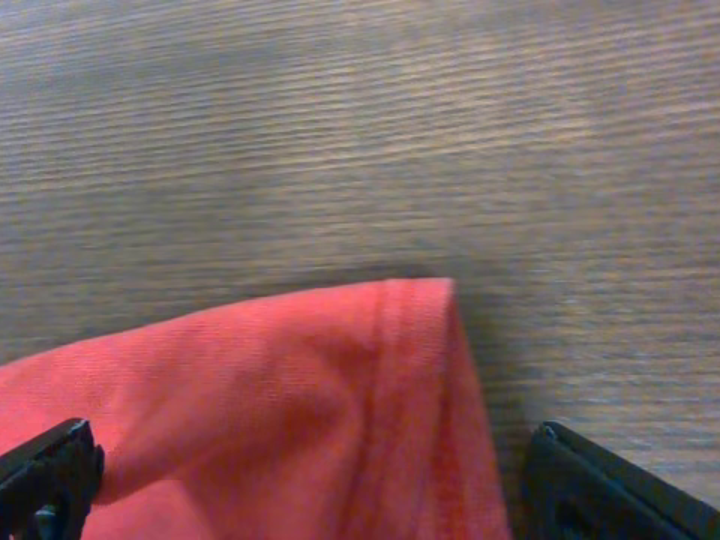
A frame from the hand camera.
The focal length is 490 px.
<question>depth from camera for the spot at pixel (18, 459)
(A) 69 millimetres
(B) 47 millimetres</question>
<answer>A</answer>
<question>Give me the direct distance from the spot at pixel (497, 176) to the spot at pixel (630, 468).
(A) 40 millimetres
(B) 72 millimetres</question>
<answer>B</answer>
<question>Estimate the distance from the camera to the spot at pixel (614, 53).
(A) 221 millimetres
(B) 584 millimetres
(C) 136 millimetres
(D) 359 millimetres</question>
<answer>C</answer>
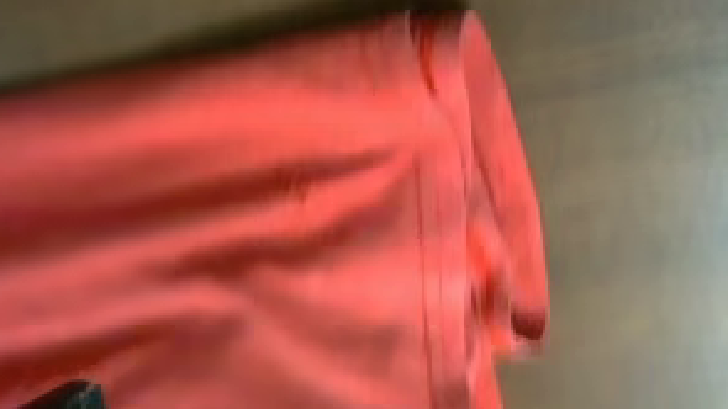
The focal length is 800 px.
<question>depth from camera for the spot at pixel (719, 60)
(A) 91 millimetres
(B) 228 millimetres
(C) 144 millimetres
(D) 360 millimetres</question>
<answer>B</answer>
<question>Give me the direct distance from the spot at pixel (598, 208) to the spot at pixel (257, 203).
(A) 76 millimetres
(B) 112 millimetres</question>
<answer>B</answer>
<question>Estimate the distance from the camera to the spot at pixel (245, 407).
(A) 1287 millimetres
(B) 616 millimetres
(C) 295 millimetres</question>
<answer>C</answer>
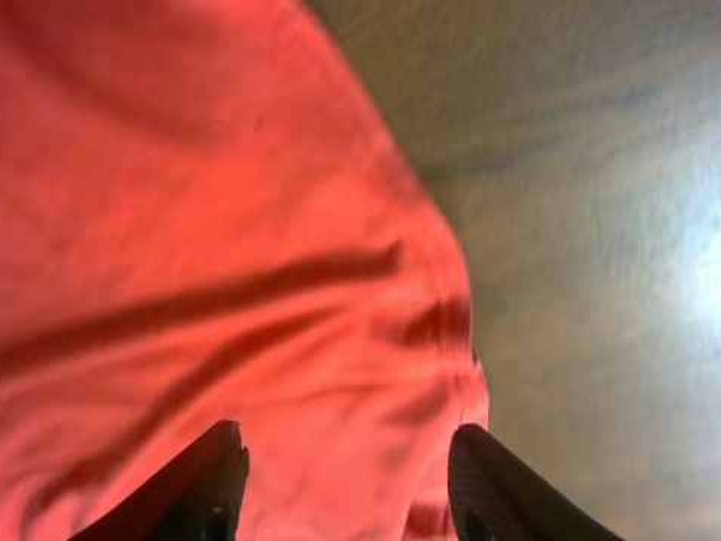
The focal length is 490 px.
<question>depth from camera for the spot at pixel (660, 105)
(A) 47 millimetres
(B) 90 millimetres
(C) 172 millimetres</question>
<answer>C</answer>
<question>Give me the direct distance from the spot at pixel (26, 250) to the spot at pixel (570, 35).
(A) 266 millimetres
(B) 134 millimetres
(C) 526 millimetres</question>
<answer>A</answer>
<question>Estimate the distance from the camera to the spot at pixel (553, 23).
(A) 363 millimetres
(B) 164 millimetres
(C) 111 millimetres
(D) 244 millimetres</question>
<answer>B</answer>
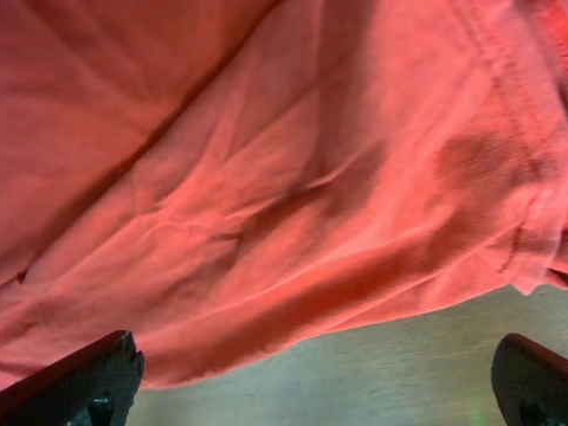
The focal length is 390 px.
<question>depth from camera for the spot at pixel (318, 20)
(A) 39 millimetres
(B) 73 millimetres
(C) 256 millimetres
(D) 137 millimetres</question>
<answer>D</answer>
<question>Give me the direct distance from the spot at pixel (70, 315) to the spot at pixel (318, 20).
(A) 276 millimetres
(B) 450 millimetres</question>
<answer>A</answer>
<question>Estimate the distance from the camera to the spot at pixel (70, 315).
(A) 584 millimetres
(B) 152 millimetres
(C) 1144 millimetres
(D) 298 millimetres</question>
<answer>D</answer>
